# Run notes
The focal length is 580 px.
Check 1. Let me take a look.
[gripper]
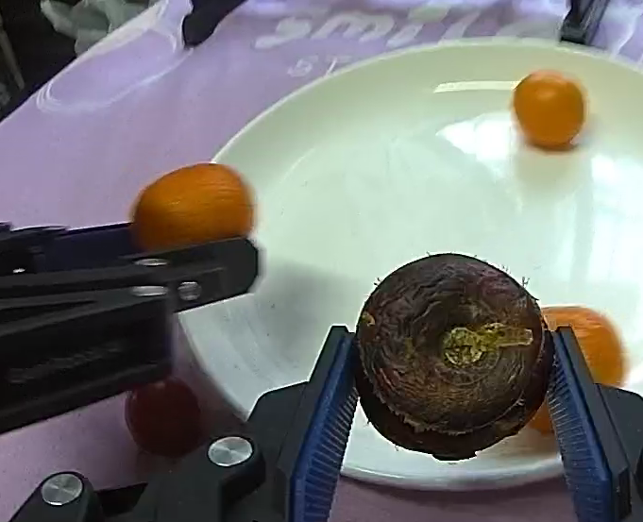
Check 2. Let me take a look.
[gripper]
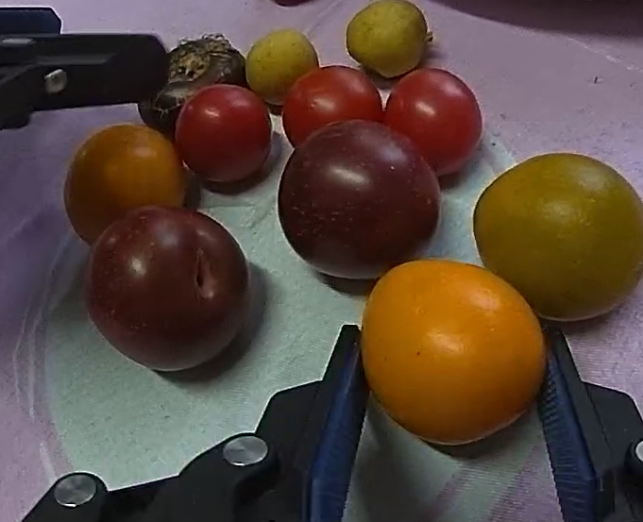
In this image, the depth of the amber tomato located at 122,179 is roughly 15.2 centimeters.
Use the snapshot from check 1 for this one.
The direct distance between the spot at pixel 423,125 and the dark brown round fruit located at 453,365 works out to 22.6 centimeters.
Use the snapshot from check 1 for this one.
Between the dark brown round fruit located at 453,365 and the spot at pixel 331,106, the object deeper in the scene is the spot at pixel 331,106.
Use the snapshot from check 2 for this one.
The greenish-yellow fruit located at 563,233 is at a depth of 11.1 centimeters.
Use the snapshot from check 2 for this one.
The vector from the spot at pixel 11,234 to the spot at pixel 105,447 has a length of 9.6 centimeters.
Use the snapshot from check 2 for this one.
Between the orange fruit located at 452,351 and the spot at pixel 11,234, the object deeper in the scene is the spot at pixel 11,234.
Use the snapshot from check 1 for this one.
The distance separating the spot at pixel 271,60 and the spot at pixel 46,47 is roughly 150.1 centimeters.
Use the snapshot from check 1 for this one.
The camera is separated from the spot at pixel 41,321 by 10.2 centimeters.
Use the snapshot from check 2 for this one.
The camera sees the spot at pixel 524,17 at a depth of 19.1 centimeters.
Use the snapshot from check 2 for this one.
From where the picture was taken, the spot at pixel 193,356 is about 13.3 centimeters away.
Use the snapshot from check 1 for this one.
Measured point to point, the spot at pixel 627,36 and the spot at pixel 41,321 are 37.7 centimeters apart.
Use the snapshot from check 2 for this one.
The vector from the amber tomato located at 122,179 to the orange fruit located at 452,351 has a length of 10.1 centimeters.
